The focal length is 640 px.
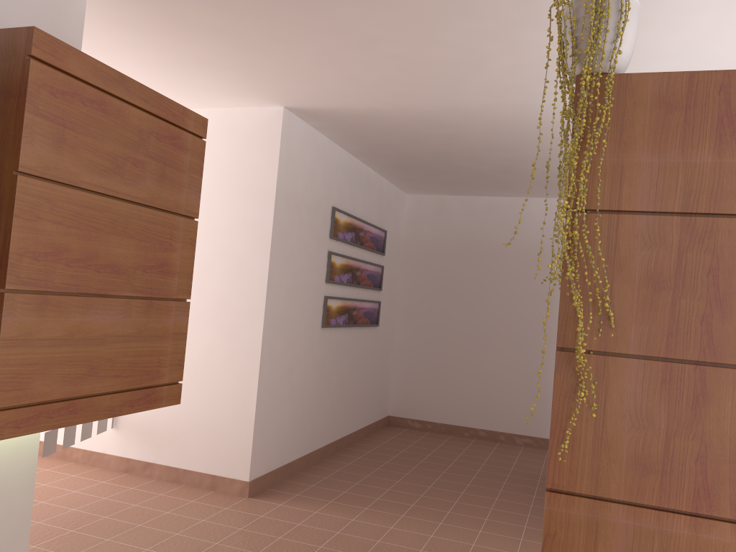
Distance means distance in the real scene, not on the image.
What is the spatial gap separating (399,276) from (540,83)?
3.76 metres

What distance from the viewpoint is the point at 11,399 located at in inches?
73.1

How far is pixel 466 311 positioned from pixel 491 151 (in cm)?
228

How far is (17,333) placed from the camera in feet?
6.11

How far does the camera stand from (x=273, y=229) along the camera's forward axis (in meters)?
4.09

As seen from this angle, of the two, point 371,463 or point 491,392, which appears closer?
point 371,463

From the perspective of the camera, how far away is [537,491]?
15.5 feet

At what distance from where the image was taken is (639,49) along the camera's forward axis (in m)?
2.80

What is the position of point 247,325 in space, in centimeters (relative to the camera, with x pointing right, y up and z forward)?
(-77, -32, 409)

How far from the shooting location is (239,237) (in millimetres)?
4151

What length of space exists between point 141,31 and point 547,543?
2.83 meters

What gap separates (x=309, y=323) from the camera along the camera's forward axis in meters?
4.73

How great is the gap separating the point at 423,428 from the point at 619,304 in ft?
16.9

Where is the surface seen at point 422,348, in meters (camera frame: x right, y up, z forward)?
(0.58, -0.77, 6.77)

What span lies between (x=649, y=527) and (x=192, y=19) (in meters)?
2.68

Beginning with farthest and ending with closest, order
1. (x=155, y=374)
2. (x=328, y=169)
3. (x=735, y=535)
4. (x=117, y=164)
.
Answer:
(x=328, y=169) > (x=155, y=374) > (x=117, y=164) > (x=735, y=535)

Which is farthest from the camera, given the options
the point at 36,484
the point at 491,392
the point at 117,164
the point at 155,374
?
the point at 491,392

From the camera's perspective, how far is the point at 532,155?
482 cm

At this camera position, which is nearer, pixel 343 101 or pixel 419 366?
pixel 343 101

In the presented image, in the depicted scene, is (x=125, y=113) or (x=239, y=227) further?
(x=239, y=227)

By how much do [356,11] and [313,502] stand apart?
2.89 m

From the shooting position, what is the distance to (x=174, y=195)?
2.51 m

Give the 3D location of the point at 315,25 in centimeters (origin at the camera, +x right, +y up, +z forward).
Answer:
(-24, 112, 285)
